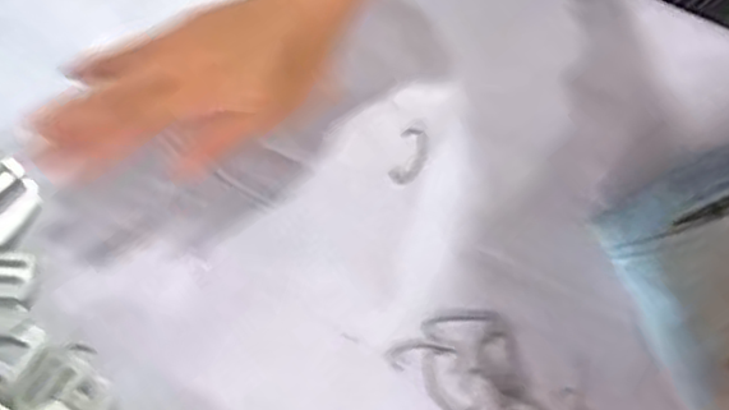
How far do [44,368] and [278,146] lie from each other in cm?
16.2

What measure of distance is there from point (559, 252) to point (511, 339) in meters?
0.05

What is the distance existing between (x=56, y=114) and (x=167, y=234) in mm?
86

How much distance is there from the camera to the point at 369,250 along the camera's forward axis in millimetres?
437

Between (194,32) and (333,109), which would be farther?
(333,109)

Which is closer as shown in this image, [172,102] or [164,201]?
[172,102]

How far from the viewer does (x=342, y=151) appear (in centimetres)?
44.8

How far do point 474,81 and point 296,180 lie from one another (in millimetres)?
114

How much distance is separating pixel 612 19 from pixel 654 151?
0.08m

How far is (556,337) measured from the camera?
42.5 cm

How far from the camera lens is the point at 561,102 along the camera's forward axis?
0.46 meters

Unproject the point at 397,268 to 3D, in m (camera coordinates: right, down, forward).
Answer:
(0.017, 0.033, 0.434)

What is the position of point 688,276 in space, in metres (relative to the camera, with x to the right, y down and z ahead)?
(0.155, 0.034, 0.402)

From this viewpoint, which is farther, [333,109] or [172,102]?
[333,109]

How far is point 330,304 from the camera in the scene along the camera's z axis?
430mm

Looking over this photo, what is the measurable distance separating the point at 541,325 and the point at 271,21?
0.20 meters

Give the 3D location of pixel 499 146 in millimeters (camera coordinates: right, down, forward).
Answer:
(74, -33, 451)

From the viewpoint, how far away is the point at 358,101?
0.45 metres

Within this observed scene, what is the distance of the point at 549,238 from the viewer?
0.44 m

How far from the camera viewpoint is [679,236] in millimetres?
406

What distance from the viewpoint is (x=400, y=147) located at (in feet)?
1.47
